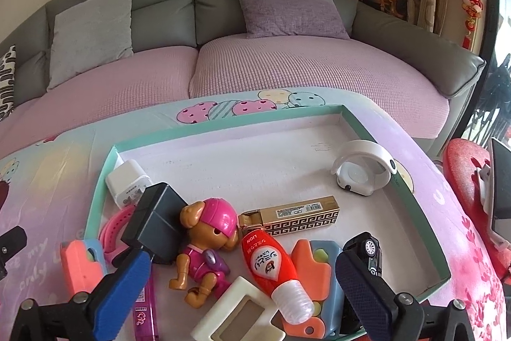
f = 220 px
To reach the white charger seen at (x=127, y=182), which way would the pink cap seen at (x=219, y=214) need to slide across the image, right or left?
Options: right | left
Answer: left
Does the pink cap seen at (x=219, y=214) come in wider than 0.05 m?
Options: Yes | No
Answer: No
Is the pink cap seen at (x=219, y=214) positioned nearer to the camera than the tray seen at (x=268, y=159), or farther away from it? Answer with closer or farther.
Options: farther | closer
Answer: closer
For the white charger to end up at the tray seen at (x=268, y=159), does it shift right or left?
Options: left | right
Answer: right
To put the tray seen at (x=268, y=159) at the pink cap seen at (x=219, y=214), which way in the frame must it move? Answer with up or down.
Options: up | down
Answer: down
